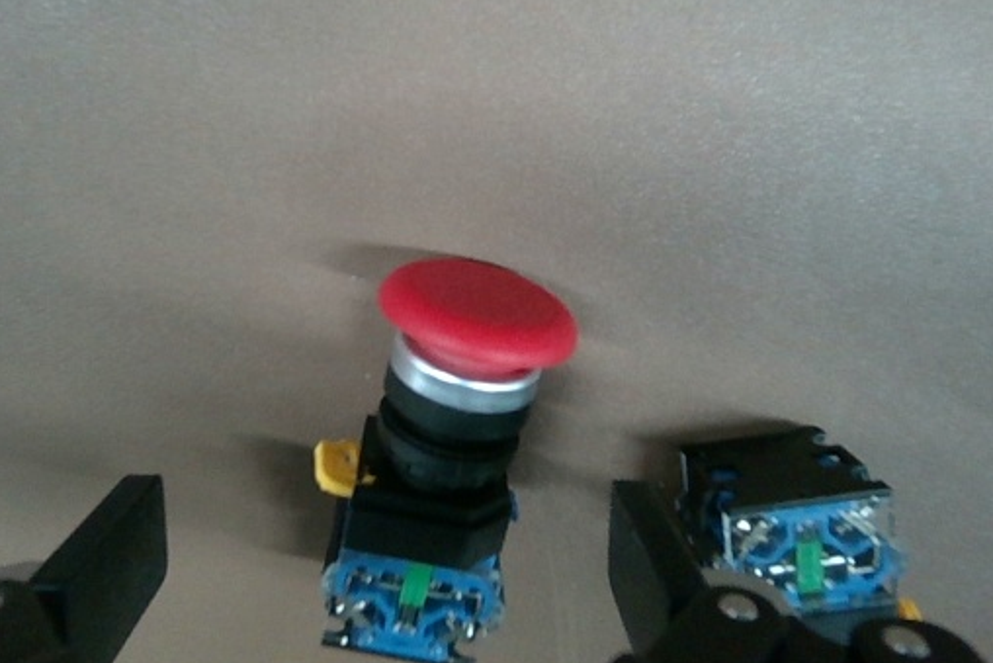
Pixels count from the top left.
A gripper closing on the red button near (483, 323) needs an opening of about 37 millimeters.
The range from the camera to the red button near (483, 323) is 138 millimeters.
